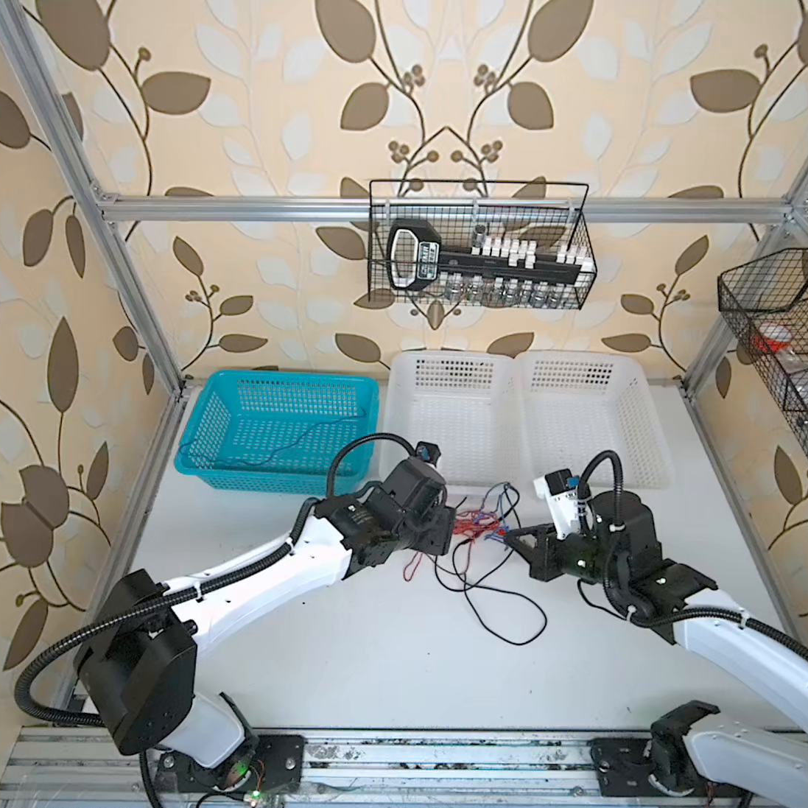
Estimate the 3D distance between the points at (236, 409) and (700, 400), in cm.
104.5
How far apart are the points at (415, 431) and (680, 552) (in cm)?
54.4
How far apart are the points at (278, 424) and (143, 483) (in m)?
0.30
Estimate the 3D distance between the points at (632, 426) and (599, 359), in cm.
15.6
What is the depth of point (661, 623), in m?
0.58
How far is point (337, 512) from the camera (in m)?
0.59
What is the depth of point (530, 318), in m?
1.13
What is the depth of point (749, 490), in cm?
107.0
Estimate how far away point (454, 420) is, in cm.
116.1
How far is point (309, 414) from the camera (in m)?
1.15
